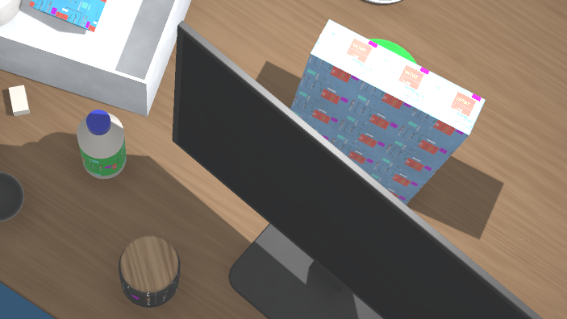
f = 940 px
how far apart the surface at [439, 205] and the surface at [363, 77]
Roughly is fine. Tell me briefly.
Straight line: 0.4 m.
Measure how far the box located at [383, 109] and the surface at [317, 258] are from each other. Roughly is fine. Answer in a sentence.
They're about 0.2 m apart.
Between the monitor located at [347, 241] and the surface at [231, 55], how far is it? Roughly is fine. Answer in a sentence.
They're about 0.4 m apart.
Find the depth of the box located at [383, 109]. Roughly is fine. Tell me briefly.
Approximately 1.1 m.
Quick check: how far is the surface at [536, 305] from the surface at [68, 18]? Roughly is fine. Tell me briefly.
0.8 m or so.
From where this photo was taken, how far away is the monitor located at [347, 241]? Roughly is fine. Tell me briefly.
Roughly 1.1 m.
What's the distance to the surface at [317, 258] from the camera position? Roughly is fine. Answer in a sentence.
The depth is 1.2 m.
Find the distance between the surface at [231, 55] and the camera. Roughly is fine. Answer in a sentence.
The depth is 1.4 m.
